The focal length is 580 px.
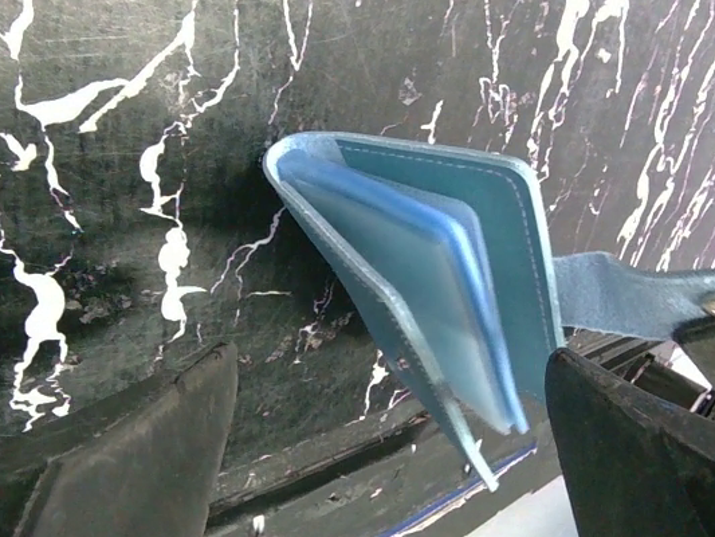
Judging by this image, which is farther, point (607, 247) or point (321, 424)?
point (607, 247)

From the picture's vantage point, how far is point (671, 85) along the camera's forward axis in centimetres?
32.4

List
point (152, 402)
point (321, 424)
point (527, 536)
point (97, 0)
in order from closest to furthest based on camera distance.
point (152, 402) → point (97, 0) → point (321, 424) → point (527, 536)

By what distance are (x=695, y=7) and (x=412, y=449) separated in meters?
0.284

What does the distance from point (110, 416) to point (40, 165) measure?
64 mm

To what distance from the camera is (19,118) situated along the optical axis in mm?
126

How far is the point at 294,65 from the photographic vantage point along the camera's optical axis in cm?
16.2

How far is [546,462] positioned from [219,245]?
385 mm

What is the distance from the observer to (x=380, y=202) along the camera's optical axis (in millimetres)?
136

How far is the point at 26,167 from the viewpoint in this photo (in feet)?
0.427

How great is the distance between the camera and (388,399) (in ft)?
0.869

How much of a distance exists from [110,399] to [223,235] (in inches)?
2.79

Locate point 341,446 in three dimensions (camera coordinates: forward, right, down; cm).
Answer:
(26.2, -0.7, 8.1)

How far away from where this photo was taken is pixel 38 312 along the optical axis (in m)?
0.145

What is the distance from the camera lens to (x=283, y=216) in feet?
0.595

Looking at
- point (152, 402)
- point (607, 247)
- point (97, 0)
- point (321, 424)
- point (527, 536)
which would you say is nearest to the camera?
point (152, 402)

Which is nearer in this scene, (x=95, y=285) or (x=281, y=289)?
(x=95, y=285)

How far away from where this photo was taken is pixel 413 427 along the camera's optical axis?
0.297 meters

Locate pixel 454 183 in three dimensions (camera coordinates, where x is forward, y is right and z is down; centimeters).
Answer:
(13.7, 2.3, -2.0)

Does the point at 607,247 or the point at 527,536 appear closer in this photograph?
the point at 607,247

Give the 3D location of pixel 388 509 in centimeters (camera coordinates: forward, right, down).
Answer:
(31.7, 1.8, 13.4)

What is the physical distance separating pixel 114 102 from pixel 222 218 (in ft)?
0.140

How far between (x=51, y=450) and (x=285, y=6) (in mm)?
119
